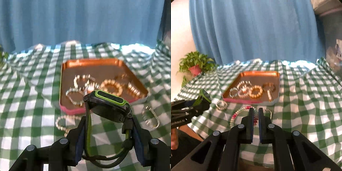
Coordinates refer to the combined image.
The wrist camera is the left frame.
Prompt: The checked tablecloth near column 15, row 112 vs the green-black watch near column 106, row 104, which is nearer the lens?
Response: the green-black watch

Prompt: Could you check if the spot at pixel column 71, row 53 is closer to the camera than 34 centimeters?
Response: nope

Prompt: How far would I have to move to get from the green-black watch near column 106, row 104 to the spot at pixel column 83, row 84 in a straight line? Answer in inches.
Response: 10.1 inches

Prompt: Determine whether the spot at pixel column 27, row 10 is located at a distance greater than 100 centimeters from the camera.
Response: nope

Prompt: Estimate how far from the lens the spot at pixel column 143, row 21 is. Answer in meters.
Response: 0.518 meters

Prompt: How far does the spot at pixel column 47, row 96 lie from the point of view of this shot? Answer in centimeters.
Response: 31.7 centimeters

